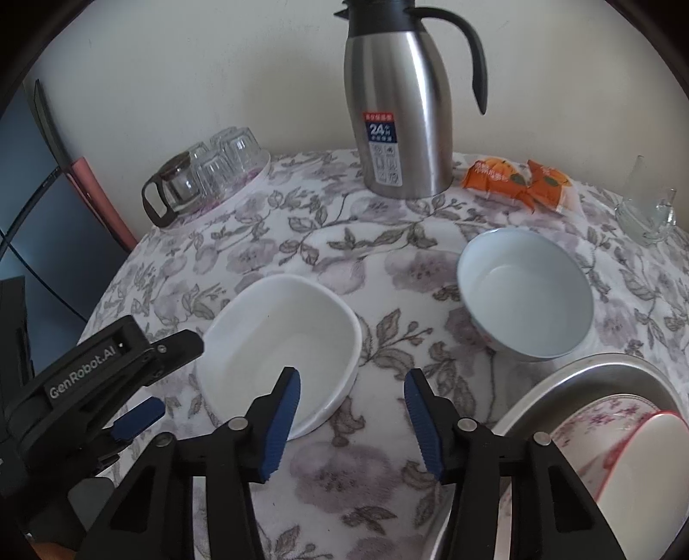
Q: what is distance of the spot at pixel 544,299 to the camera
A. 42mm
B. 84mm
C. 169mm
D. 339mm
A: C. 169mm
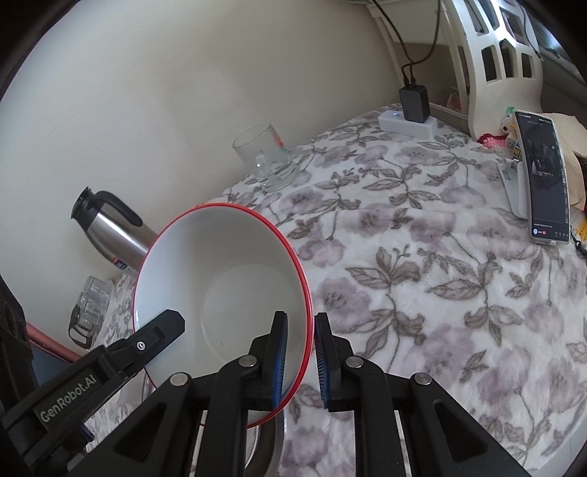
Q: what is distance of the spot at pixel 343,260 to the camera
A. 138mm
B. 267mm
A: B. 267mm
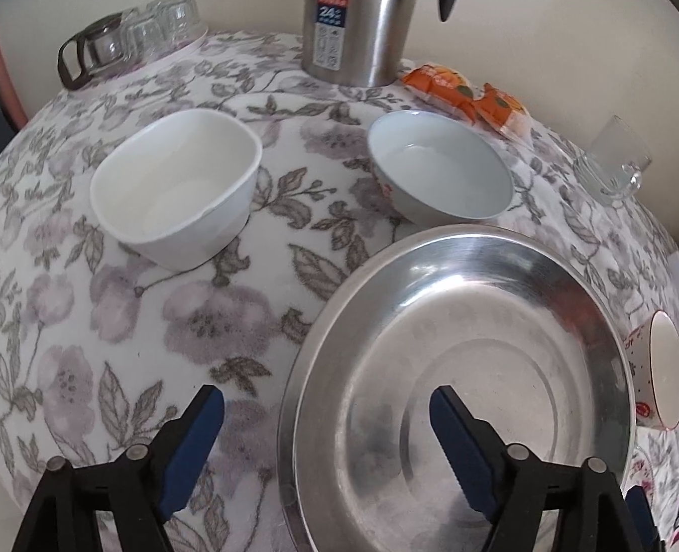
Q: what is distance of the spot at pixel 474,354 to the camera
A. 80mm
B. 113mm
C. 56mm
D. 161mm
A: D. 161mm
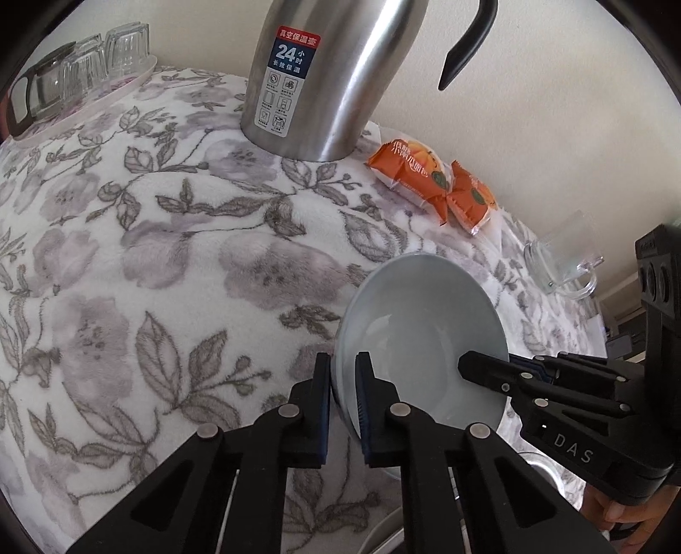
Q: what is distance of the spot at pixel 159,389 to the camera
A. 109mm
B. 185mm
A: A. 109mm
